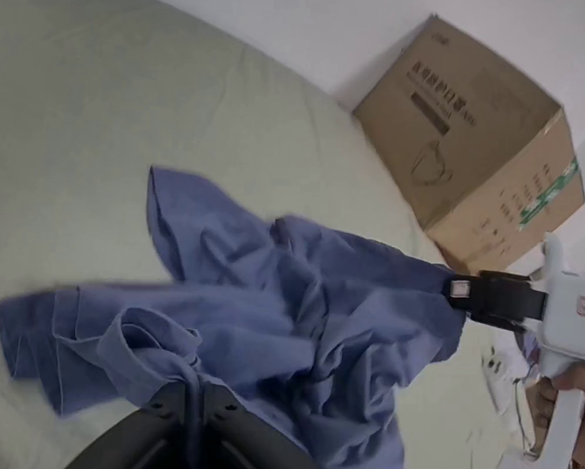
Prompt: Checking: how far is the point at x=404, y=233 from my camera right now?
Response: I'd estimate 71.4 centimeters.

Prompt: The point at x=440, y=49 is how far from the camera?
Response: Estimated at 94.4 centimeters.

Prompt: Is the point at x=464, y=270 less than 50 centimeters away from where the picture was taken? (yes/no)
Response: No.

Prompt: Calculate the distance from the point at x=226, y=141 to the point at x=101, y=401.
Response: Around 36.3 centimeters, point to point.

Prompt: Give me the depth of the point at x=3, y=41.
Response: The camera is 26.9 centimeters from the point at x=3, y=41.

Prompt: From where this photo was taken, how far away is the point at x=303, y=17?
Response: I'd estimate 92.9 centimeters.

